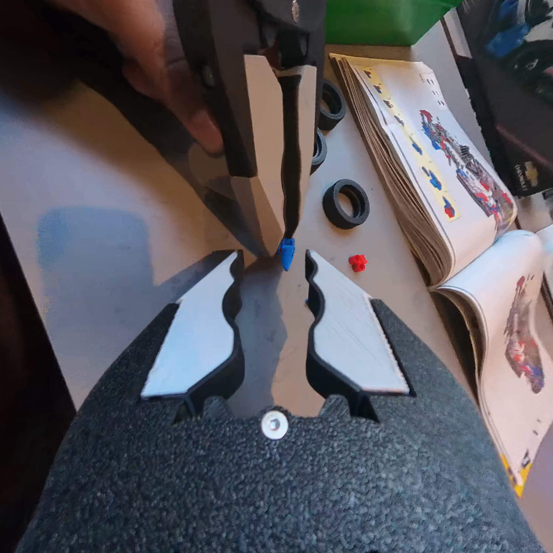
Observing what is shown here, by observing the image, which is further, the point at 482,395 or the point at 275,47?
the point at 482,395

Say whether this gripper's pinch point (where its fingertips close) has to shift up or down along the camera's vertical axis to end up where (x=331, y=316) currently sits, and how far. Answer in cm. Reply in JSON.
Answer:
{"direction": "down", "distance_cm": 2.9}

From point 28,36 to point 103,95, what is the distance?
0.138ft

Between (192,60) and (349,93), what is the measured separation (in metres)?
0.222

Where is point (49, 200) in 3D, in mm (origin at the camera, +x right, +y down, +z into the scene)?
(-119, -40, 122)

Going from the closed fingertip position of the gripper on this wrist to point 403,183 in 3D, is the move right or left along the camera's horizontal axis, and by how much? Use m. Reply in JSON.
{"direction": "right", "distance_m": 0.126}

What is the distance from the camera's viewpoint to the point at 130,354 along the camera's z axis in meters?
0.072

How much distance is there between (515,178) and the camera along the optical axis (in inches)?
15.94

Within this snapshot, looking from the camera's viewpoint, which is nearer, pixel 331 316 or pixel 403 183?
pixel 331 316

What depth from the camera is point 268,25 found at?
0.283ft

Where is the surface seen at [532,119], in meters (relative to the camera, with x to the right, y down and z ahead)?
(0.413, -0.253, 0.375)

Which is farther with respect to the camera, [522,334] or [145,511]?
[522,334]

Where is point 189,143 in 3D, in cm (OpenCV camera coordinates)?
(-6.0, -9.2, 16.0)

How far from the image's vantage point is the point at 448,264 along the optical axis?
0.226 metres

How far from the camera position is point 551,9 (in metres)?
0.335

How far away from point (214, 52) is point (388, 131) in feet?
0.701

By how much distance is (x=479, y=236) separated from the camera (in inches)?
9.96

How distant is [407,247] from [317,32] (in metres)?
0.200

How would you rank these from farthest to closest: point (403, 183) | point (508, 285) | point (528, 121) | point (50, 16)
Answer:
point (528, 121) → point (508, 285) → point (403, 183) → point (50, 16)

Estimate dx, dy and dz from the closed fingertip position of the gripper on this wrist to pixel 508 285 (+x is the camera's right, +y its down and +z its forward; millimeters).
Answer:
(252, 24, 99)

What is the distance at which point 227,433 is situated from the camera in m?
0.050

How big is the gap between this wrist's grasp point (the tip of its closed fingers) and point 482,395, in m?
0.287

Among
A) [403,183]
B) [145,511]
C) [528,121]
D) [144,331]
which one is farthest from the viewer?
[528,121]

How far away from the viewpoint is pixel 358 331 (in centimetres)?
8.1

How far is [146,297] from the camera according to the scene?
0.439 feet

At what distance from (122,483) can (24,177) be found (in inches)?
6.05

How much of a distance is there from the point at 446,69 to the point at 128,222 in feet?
1.669
